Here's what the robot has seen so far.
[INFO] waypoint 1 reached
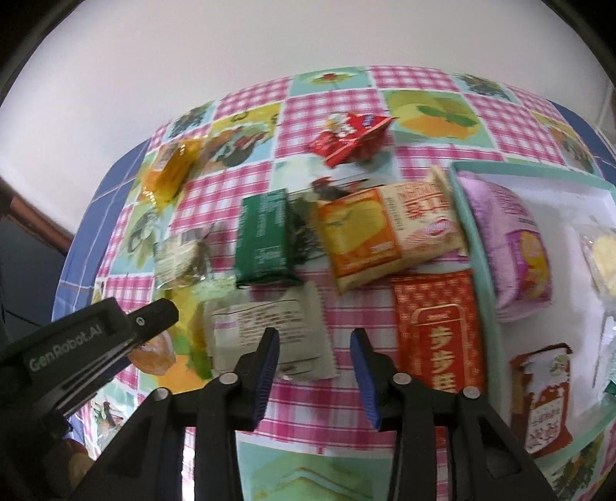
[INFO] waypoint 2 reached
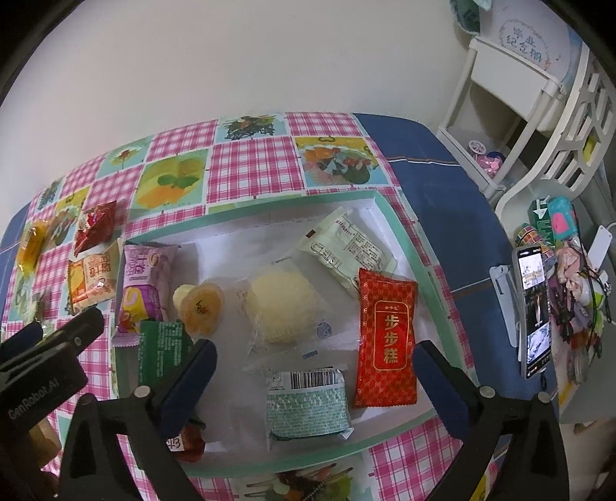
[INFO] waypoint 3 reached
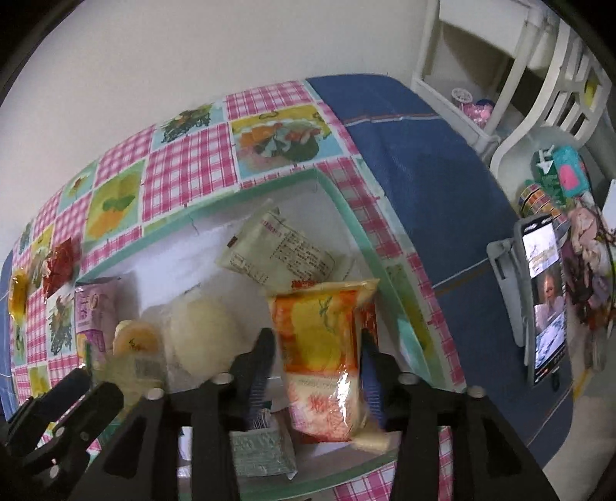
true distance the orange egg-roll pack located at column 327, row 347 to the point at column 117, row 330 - 6.7 in
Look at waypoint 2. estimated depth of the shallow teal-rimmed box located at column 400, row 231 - 9.0 in
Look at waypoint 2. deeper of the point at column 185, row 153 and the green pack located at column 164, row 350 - The point at column 185, row 153
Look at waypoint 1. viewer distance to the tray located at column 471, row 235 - 4.8 in
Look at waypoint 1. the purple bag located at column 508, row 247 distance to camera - 3.9 in
